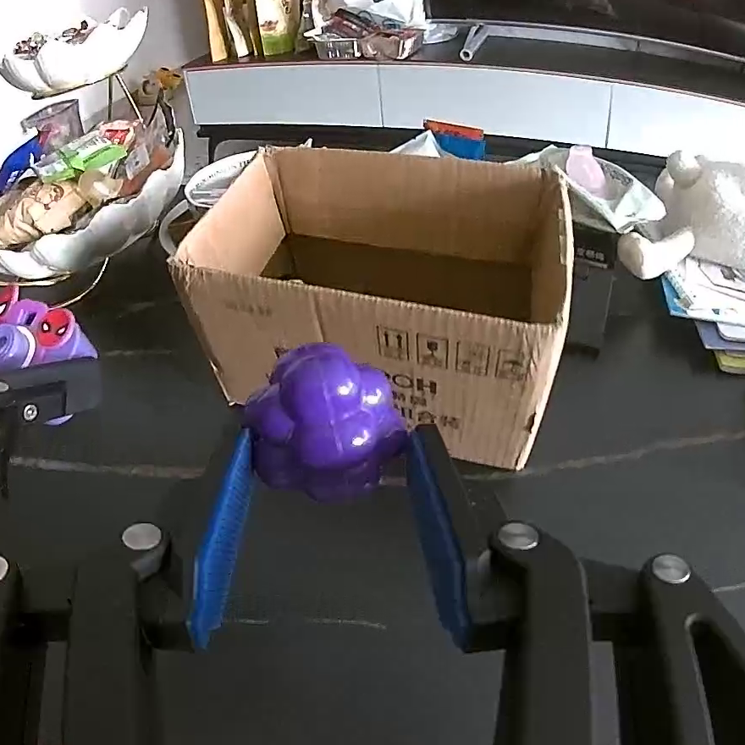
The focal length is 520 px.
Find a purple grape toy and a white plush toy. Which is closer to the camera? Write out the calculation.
Purple grape toy: pixel (327, 427), depth ≈ 11.0 cm
White plush toy: pixel (731, 213), depth ≈ 38.0 cm
Depths: 11.0 < 38.0
Closer to the camera: purple grape toy
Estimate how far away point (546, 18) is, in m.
1.342
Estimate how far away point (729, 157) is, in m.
1.095
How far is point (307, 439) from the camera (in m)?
0.110
